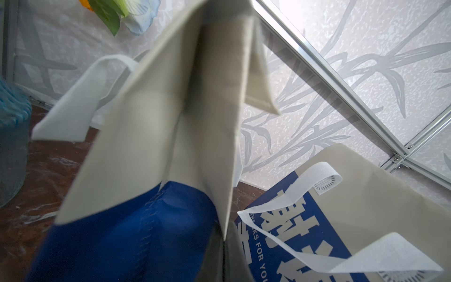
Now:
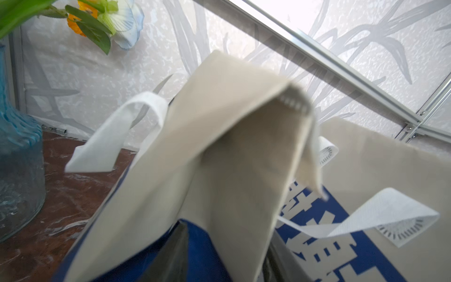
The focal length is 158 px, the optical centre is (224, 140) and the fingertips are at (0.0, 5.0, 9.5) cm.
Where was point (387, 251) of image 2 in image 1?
out of view
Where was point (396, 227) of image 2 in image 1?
[397, 274]
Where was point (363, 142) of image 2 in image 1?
[368, 176]
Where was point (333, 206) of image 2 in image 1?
[332, 237]
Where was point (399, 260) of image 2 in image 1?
out of view
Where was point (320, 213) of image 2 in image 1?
[317, 241]
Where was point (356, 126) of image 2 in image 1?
[360, 158]
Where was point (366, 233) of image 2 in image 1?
[366, 275]
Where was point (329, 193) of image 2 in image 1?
[329, 222]
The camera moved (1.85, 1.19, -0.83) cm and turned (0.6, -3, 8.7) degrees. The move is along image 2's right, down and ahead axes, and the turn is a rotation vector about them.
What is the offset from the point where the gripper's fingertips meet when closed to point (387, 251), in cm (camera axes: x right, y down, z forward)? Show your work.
Same point in image 1: out of view, so can't triangulate
Estimated depth ≈ 11.3 cm
Right of the camera ≈ 11.7 cm
Down from the camera ≈ 7.5 cm
From the fingertips = (right, down, depth) - fingertips = (11.7, 7.5, 11.3) - (0.0, 5.0, 9.5) = (11.7, 2.5, 1.8) cm
Between the fingers? no
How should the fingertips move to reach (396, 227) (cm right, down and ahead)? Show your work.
Same point in image 1: (397, 274)
Lens distortion: small
Without the rotation = (397, 274) rotated by (-0.6, 3, -8.7) degrees = (438, 255)
Shift in x = 438 - 396 = 42 px
Pixels from centre = 438 - 224 = 214 px
Depth = (focal length · move right - pixels from centre · move ahead) / shift = (158 · 1.85 - 214 · (-0.83)) / 42 = (292.3 - (-177.62)) / 42 = 469.92 / 42 = 11.2 cm
Right of the camera ≈ 12.2 cm
Down from the camera ≈ 5.8 cm
From the fingertips = (right, down, depth) - fingertips = (12.2, 5.8, 11.2) - (0.0, 5.0, 9.5) = (12.2, 0.8, 1.7) cm
Between the fingers? no
